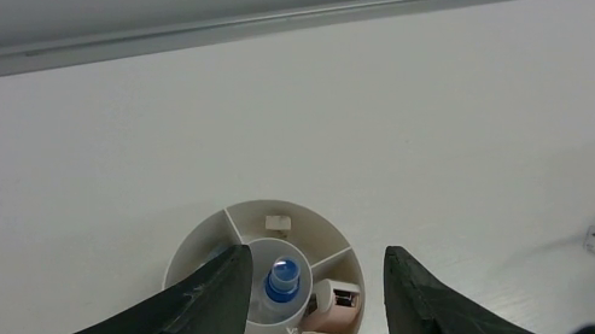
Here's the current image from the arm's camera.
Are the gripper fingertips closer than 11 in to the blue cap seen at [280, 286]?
yes
